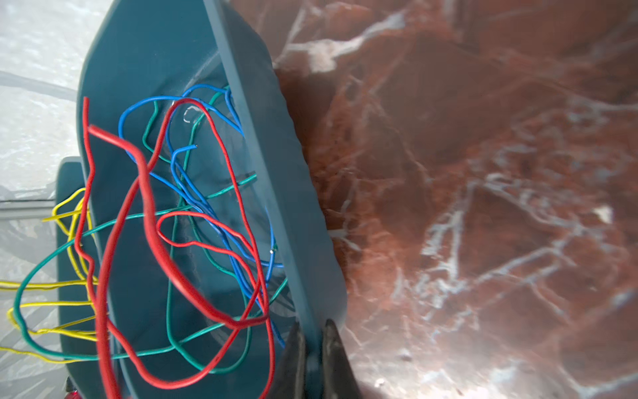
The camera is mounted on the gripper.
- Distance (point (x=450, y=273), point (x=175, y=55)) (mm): 241
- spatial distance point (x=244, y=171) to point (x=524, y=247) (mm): 177
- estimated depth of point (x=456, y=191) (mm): 122
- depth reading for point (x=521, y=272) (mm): 110
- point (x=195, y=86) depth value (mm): 192
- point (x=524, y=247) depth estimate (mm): 109
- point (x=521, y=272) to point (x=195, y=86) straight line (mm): 251
